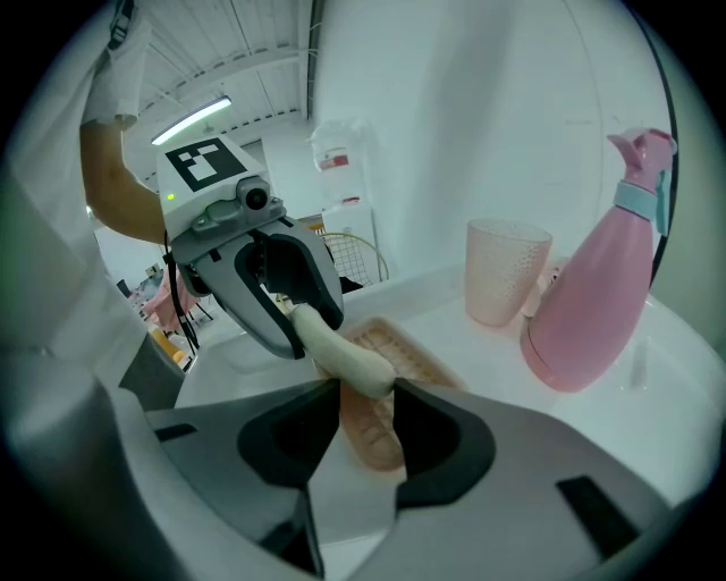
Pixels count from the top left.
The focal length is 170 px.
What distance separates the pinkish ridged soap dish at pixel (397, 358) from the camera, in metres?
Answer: about 0.140 metres
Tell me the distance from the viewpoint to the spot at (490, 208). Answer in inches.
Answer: about 11.2 inches
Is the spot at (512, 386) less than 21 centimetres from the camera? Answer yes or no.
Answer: yes
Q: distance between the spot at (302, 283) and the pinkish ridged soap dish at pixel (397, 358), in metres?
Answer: about 0.105 metres
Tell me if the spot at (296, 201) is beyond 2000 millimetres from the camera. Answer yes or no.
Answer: yes
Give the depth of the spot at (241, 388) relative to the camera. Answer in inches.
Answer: about 5.5 inches
